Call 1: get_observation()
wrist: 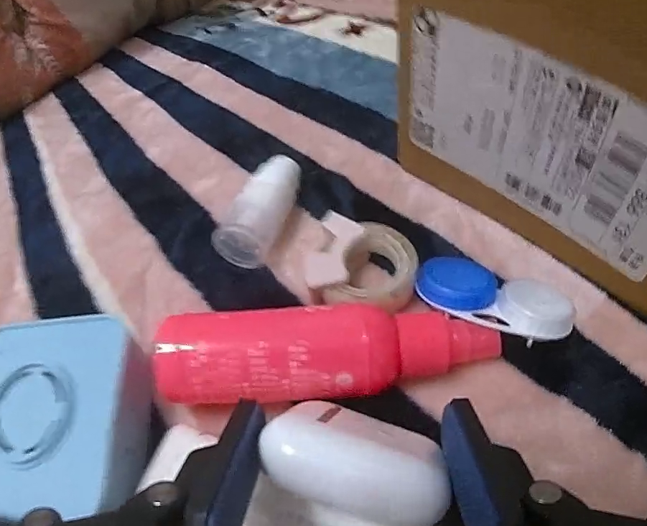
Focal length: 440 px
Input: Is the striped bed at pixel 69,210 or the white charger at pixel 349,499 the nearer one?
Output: the white charger
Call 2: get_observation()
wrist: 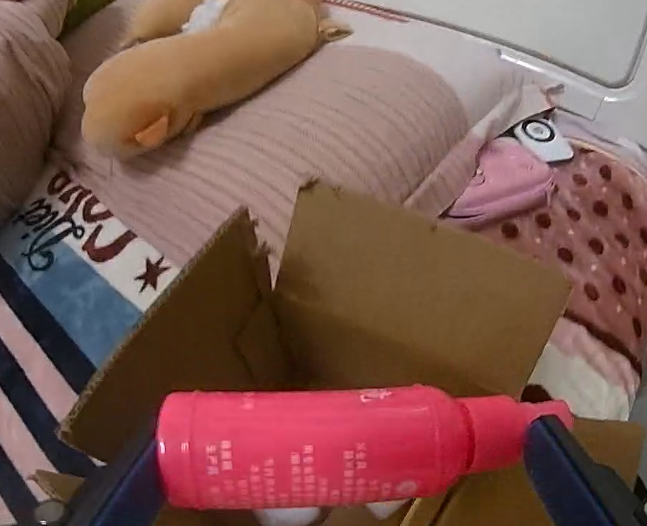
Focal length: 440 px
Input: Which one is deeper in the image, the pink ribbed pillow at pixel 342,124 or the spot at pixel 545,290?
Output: the pink ribbed pillow at pixel 342,124
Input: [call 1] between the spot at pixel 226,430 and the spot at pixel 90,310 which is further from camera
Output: the spot at pixel 90,310
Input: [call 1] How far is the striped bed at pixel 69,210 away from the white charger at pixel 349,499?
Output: ~24.1 cm
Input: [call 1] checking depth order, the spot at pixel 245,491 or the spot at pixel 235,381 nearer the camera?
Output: the spot at pixel 245,491
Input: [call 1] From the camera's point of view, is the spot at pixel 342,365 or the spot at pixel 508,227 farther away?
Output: the spot at pixel 508,227
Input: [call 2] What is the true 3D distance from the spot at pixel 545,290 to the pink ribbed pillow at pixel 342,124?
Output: ~24.1 cm
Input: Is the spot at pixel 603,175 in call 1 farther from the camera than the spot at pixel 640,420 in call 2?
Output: no
